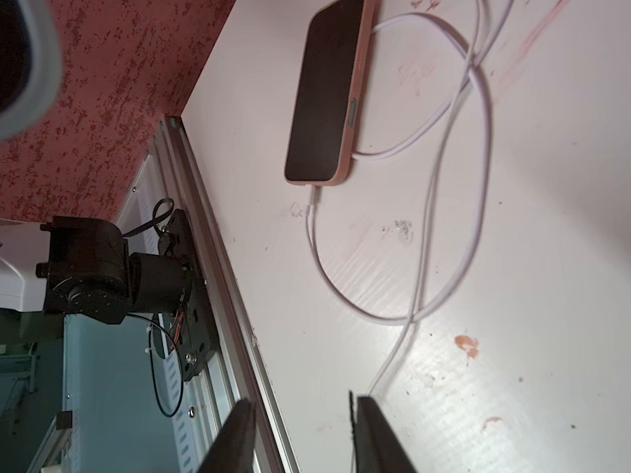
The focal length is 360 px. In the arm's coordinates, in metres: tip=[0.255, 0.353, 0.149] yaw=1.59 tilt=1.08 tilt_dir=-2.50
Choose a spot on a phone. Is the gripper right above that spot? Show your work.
Phone: at (325, 118)
Where the gripper would land: (498, 389)
Error right in the picture ≈ -0.096 m
Error up in the picture ≈ 0.180 m
Picture right, in the arm's axes = (cos(yaw), sin(yaw)) = (cos(1.59), sin(1.59)) = (-0.019, 1.000)
Picture up, in the arm's axes = (-sin(yaw), cos(yaw)) = (-1.000, -0.019)
Move = error right × picture right + error up × picture up = -0.096 × (-0.019, 1.000) + 0.180 × (-1.000, -0.019) = (-0.178, -0.099) m
Goal = tip + move = (0.255, 0.353) + (-0.178, -0.099) = (0.077, 0.254) m
Length of the move = √((-0.178)² + (-0.099)²) = 0.204 m
Lined up (within 0.02 m)? 0.204 ≥ 0.02, so no
